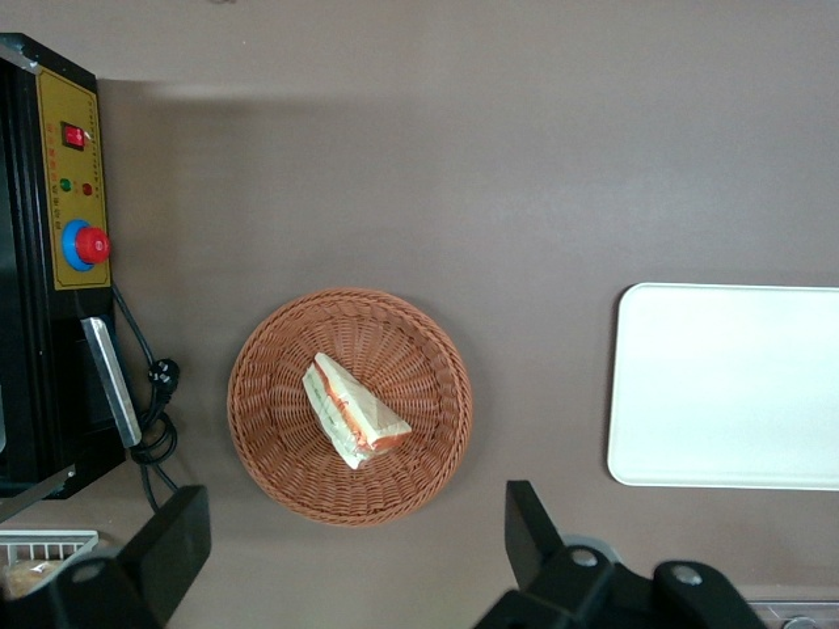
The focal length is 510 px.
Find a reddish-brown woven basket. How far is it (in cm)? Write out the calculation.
Pixel: (371, 330)
Edge pixels: (228, 406), (471, 406)
Apparent span = 471 - 228 = 243 px
Real span ~ 29.0 cm
Depth = focal length * real span / apparent span = 510 * 29.0 / 243 = 60.9 cm
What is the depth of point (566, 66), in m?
0.613
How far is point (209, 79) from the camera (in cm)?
62.0
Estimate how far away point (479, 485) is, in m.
0.673
